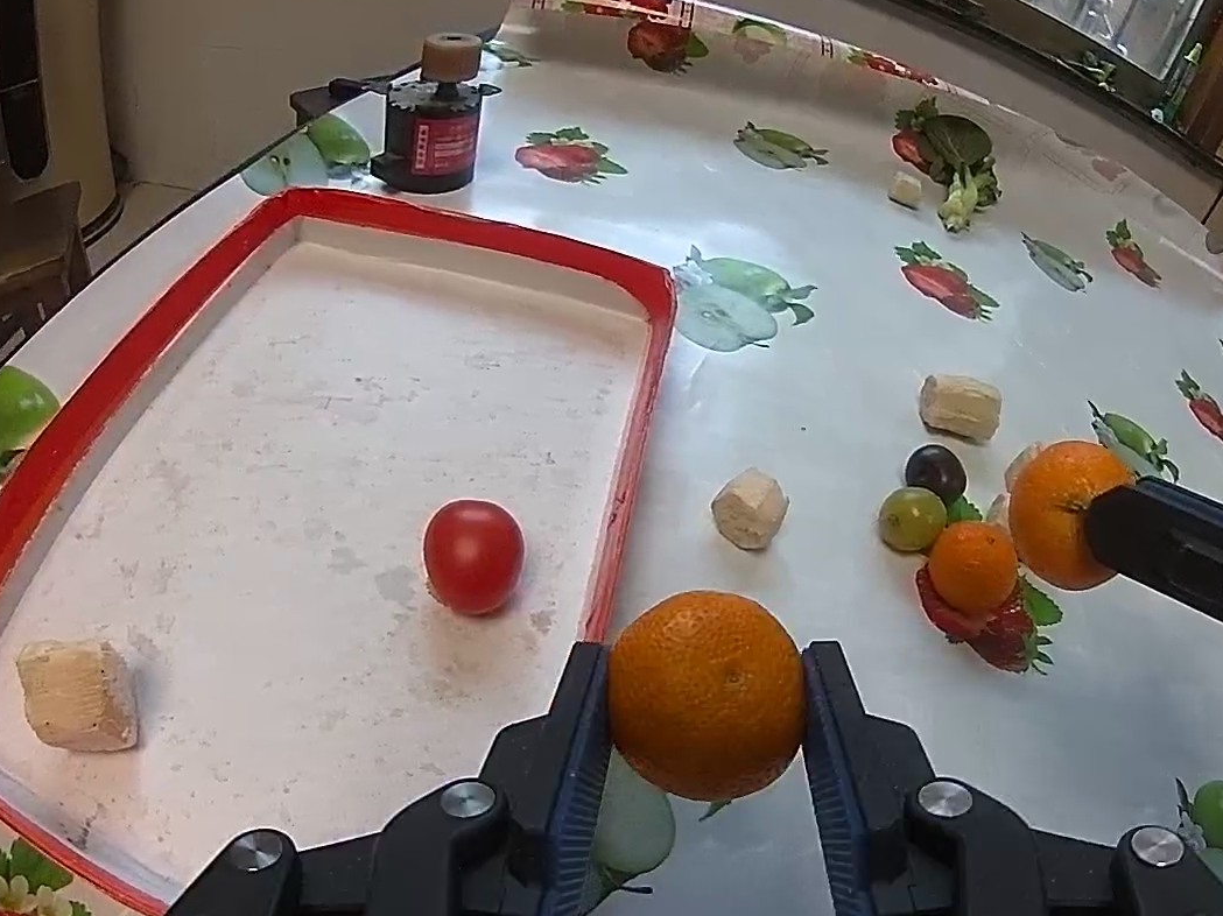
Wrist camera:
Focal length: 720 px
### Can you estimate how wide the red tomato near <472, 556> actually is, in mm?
31 millimeters

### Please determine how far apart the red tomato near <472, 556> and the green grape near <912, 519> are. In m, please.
0.165 meters

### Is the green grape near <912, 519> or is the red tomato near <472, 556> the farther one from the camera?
the green grape

